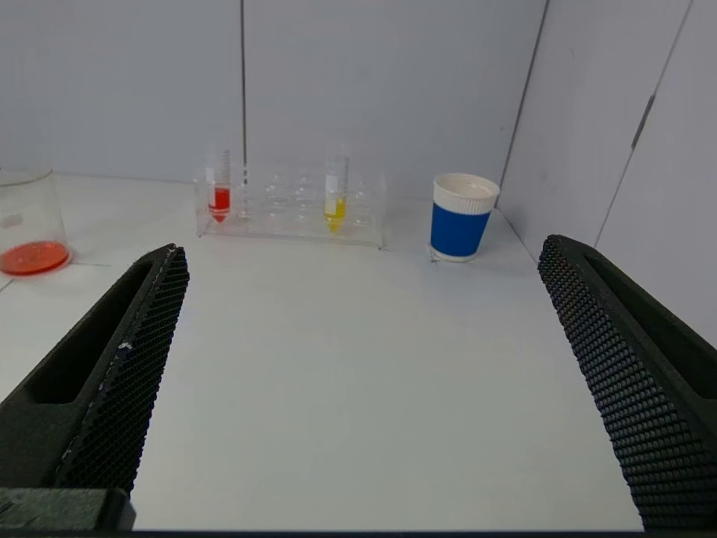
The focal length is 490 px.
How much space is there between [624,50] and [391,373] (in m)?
0.374

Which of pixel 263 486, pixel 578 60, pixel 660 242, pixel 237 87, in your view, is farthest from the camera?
pixel 237 87

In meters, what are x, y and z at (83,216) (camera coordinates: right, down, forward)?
(-0.367, -0.070, 0.623)

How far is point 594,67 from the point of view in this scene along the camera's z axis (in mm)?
525

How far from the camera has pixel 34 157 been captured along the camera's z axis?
73.4 centimetres

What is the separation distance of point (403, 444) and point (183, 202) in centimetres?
49.2

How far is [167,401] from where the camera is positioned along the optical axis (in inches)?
14.60

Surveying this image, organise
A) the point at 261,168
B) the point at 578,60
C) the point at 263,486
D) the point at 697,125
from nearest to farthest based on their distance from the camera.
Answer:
1. the point at 263,486
2. the point at 697,125
3. the point at 578,60
4. the point at 261,168

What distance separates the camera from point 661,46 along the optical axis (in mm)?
423

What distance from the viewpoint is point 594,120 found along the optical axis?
1.699ft

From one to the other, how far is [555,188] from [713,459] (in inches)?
22.46

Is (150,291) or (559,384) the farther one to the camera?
(559,384)

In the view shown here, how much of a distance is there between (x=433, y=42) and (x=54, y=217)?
1.711 feet

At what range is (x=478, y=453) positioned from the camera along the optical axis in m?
0.364

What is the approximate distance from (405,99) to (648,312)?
65.5 cm

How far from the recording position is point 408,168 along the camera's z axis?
75.7cm

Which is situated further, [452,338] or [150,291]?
[452,338]

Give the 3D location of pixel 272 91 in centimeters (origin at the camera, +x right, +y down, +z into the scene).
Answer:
(-12.5, -25.4, 69.3)

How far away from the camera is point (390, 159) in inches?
29.44

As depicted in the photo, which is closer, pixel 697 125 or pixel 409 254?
pixel 697 125

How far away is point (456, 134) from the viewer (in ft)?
2.402

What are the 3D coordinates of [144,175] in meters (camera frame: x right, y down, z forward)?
(-0.341, -0.149, 0.752)

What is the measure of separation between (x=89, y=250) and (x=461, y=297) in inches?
17.01
